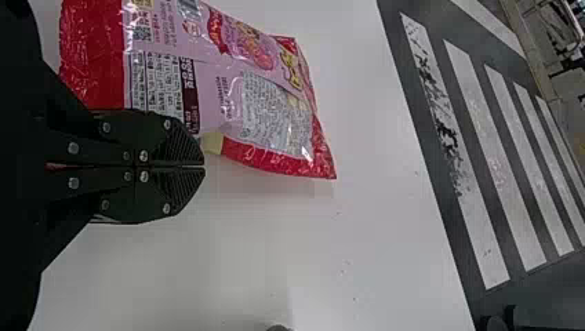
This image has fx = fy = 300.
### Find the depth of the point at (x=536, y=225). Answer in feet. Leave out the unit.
9.3

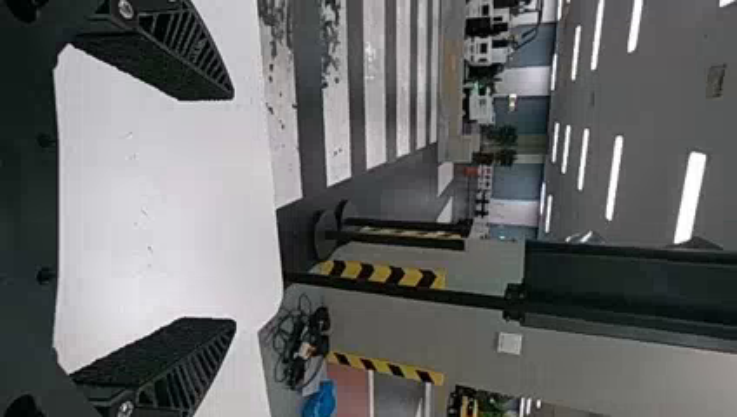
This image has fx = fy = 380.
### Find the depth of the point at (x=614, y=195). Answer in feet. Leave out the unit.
18.1

